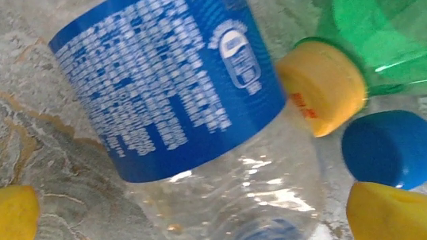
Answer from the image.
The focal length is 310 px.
**Question:** Give the lateral move that would center the gripper on the green bottle located at (388, 12). Report lengths in cm. Return JSON. Use signs: + is left.
**Answer:** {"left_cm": -6.7}

**Question:** quick one: wrist camera frame, up or down for the fingers to point at the green bottle located at (388, 12)
Return JSON.
**Answer:** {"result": "up"}

**Question:** How far past the fingertips, in the pointing direction, is the green bottle located at (388, 12)? Report lengths in cm. Return JSON.
**Answer:** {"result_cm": 3.7}

